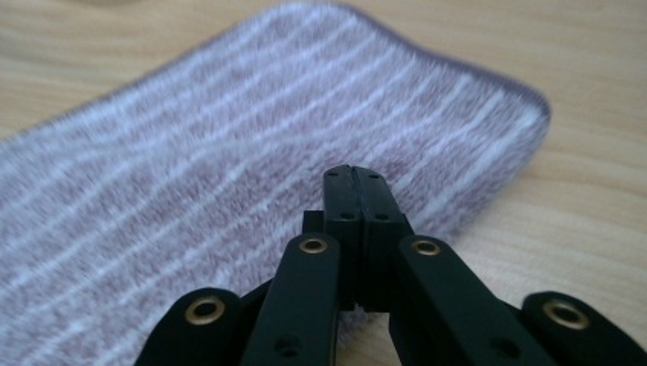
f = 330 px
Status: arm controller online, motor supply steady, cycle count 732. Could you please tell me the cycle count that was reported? 732 cycles.
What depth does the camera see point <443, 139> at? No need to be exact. 13 cm
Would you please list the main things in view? A striped cloth, a wooden surface and a black gripper.
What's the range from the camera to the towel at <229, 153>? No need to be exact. 13 cm
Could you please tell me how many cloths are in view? One cloth.
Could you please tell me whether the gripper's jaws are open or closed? The gripper's jaws are closed.
